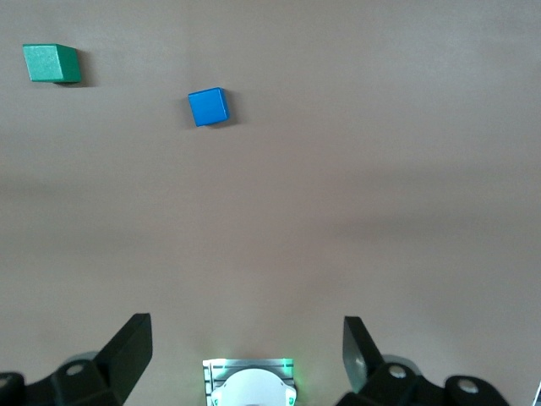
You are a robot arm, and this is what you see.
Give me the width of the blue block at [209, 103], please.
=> ~5.2 centimeters
